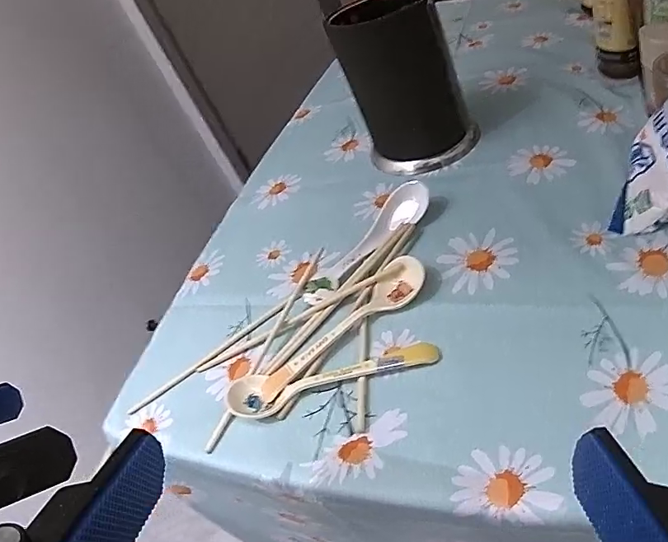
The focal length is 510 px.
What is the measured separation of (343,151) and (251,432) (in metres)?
0.35

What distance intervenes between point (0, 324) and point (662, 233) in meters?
1.57

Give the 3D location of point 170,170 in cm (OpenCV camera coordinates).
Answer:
(-63.7, -39.1, 187.5)

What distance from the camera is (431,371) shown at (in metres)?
0.33

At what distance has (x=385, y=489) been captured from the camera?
283 mm

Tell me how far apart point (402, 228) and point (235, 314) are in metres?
0.17

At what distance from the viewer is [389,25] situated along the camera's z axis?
396mm

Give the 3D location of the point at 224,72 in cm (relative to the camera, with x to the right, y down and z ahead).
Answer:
(-41.1, -74.1, 175.7)

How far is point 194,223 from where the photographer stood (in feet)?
6.55

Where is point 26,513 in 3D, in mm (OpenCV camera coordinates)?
(-936, 708, 1187)

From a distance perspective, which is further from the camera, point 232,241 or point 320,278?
point 232,241

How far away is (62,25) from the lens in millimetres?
1389

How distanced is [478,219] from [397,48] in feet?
0.55

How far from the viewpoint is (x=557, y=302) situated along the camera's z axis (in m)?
0.33

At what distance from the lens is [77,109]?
148.8 centimetres

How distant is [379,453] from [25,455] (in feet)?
0.73

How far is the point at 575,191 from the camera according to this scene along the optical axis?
393 mm

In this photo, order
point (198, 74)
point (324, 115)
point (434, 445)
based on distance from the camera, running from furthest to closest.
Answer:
point (198, 74)
point (324, 115)
point (434, 445)

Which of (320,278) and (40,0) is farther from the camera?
(40,0)

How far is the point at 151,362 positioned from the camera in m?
0.45

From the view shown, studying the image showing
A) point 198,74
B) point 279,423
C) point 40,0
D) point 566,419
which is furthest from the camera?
point 198,74

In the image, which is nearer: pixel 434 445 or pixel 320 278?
pixel 434 445

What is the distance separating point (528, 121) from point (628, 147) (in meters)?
0.12
